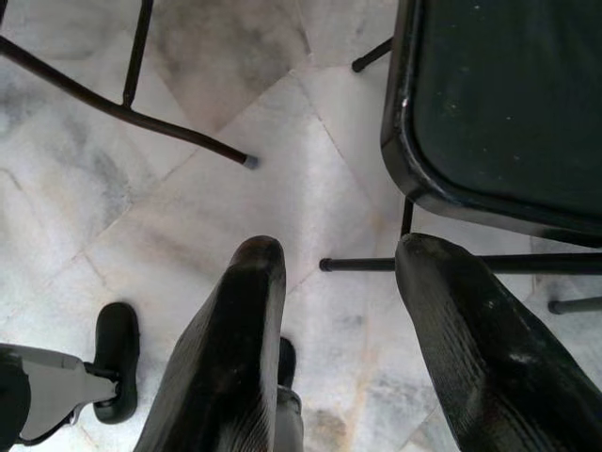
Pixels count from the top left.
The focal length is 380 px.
What's the length of the vector from the surface at (x=152, y=169) to the surface at (x=337, y=310)?
A: 81 centimeters
B: 43 centimeters
C: 153 centimeters
D: 23 centimeters
B
How far into the scene is the surface at (x=337, y=310), counting from the camera?
A: 240 centimeters
B: 104 centimeters
C: 158 centimeters
D: 68 centimeters
D
please estimate depth for the surface at (x=304, y=316)
A: 307 centimeters
B: 144 centimeters
C: 654 centimeters
D: 68 centimeters
D
